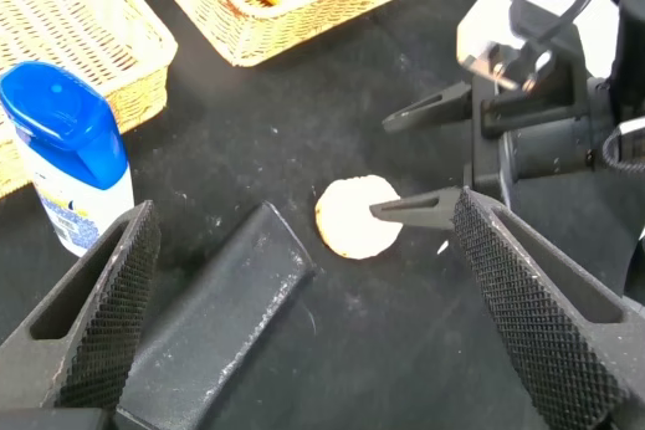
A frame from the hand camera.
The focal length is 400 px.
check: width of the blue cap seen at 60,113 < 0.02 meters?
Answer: No.
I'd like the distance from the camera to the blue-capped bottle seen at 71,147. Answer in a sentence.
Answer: From the viewpoint of this photo, the blue-capped bottle seen at 71,147 is 0.165 meters away.
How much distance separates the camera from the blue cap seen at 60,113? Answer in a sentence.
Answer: From the viewpoint of this photo, the blue cap seen at 60,113 is 0.163 meters away.
